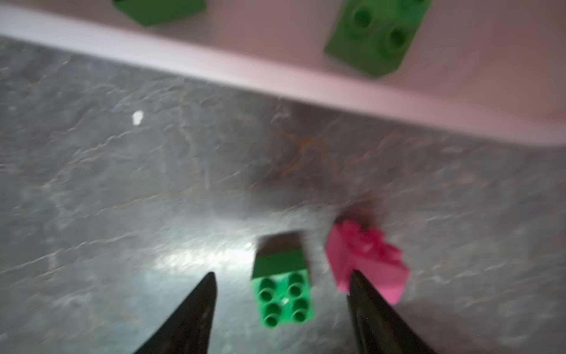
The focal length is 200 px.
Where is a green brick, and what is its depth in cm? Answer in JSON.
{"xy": [280, 278], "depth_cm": 10.9}
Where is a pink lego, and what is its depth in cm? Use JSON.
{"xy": [358, 250], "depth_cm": 9.7}
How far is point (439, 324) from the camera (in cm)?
14.1
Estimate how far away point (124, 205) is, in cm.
12.0
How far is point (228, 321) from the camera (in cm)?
13.8
